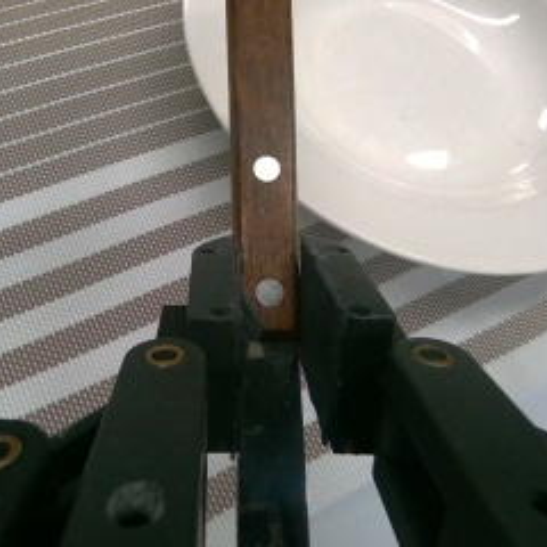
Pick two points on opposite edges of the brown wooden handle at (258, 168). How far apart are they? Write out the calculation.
True size ≈ 1.2 cm
Edges: (233, 169), (293, 167)
Size in the image = sqrt((293 - 233)^2 + (169 - 167)^2) = 60 px
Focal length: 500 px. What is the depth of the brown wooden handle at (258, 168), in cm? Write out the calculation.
Depth = focal length * true size / size in the image = 500 * 1.2 / 60 = 10.0 cm
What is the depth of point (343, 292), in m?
0.078
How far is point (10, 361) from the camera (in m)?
0.170
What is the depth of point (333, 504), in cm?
16.7
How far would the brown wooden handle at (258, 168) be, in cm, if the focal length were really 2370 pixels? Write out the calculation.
Depth = focal length * true size / size in the image = 2370 * 1.2 / 60 = 47.4 cm
